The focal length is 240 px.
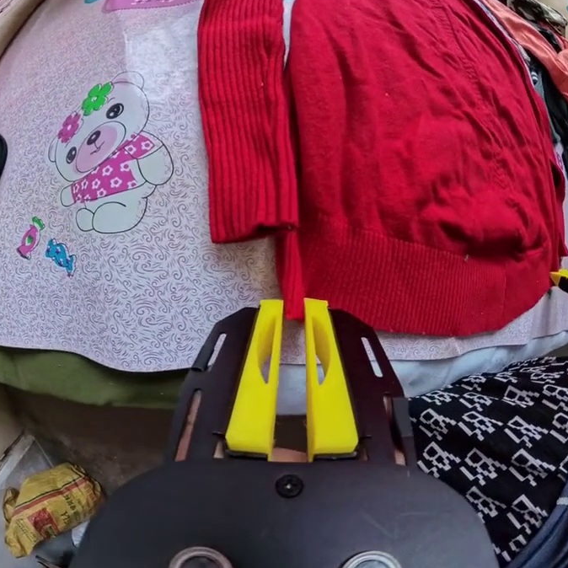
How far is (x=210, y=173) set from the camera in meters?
0.155

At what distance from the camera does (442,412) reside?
183 millimetres

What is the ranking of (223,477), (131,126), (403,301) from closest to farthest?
(223,477) < (131,126) < (403,301)

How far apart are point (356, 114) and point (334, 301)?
0.158m

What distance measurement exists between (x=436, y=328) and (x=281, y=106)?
0.774 ft

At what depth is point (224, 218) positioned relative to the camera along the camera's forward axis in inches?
6.24

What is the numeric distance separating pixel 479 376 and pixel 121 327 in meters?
0.373

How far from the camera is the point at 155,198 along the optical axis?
0.503 feet

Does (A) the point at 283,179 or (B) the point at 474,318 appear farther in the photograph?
(B) the point at 474,318

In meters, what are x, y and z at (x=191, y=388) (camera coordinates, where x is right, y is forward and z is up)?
(-0.032, 0.073, -0.036)

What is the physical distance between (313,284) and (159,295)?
115 millimetres

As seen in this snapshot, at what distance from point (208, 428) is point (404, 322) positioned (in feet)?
0.623

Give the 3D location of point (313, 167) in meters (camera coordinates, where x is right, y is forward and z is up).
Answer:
(0.021, 0.159, 0.084)

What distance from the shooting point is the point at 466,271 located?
0.203 m

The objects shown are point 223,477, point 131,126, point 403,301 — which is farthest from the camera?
point 403,301

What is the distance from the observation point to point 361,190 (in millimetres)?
174

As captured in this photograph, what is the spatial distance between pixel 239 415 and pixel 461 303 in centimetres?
24.4

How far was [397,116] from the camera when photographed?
0.589 ft

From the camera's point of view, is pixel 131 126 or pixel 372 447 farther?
pixel 131 126

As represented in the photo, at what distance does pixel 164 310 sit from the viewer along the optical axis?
0.161m

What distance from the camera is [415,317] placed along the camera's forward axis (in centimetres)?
19.8

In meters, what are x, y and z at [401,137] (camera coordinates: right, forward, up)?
(0.108, 0.182, 0.138)
